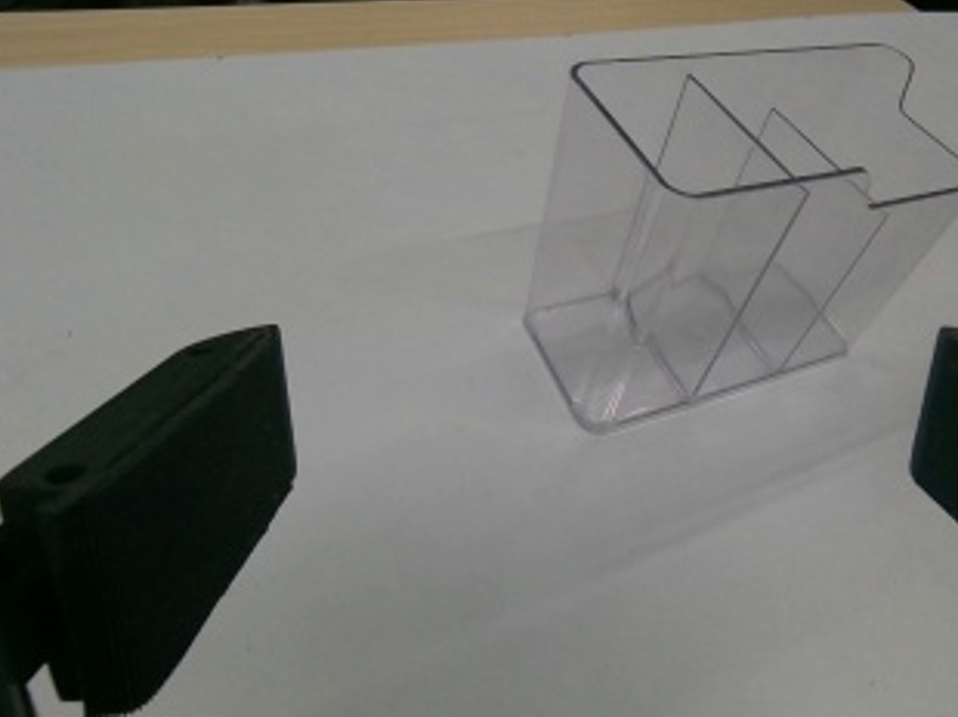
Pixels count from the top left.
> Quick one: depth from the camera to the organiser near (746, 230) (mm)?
172 millimetres
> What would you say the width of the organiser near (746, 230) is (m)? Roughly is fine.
0.14 metres
